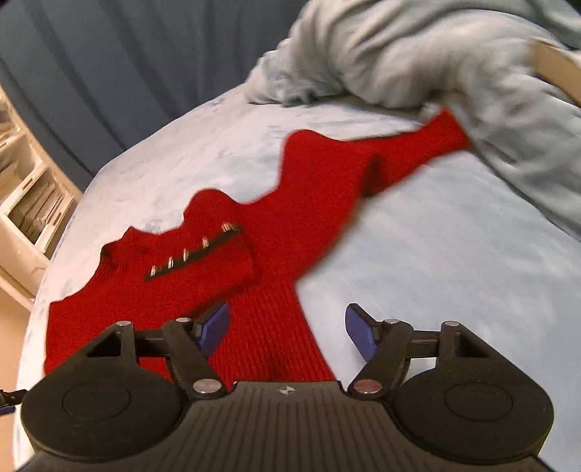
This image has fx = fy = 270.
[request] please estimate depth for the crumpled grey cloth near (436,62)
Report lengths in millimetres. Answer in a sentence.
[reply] The crumpled grey cloth near (436,62) has a depth from the camera of 272 mm.
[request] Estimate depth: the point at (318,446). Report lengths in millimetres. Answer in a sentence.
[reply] The camera is separated from the point at (318,446) by 40 mm.
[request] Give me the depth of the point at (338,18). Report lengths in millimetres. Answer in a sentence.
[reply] In this image, the depth of the point at (338,18) is roughly 343 mm.
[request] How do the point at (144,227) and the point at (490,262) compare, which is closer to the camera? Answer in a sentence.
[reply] Between the point at (144,227) and the point at (490,262), the one that comes first in depth is the point at (490,262).
